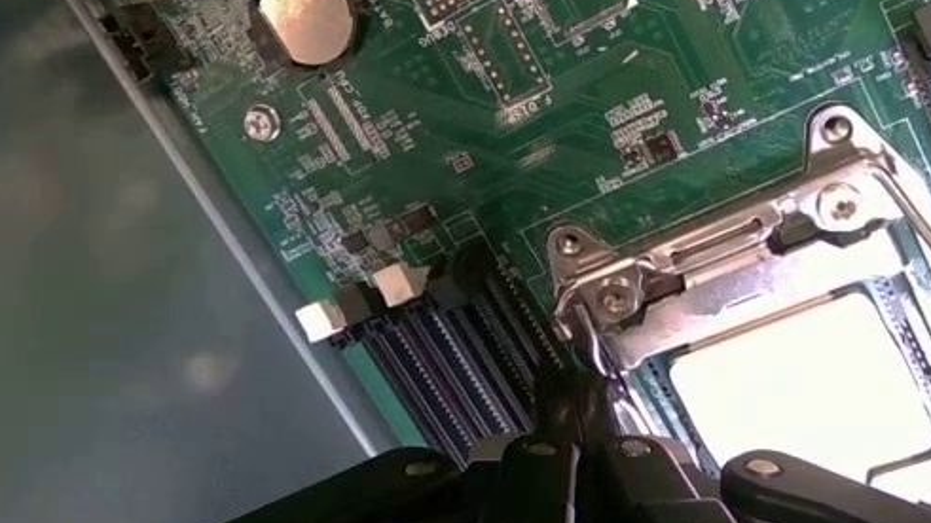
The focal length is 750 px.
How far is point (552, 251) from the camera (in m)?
0.155
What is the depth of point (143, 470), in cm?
12.2
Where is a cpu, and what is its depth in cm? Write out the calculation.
Position in the image: (816, 385)
Opposite edges: (703, 443), (906, 368)
Span in pixels = sqrt((906 - 703)^2 + (443 - 368)^2) = 216 px
Real span: about 4.2 cm
Distance from the camera = focal length * real span / span in pixels = 750 * 4.2 / 216 = 14.6 cm
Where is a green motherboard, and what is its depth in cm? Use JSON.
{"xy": [666, 2], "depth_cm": 13.6}
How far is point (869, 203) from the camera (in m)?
0.135
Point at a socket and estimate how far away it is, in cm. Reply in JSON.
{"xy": [801, 324], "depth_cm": 14.3}
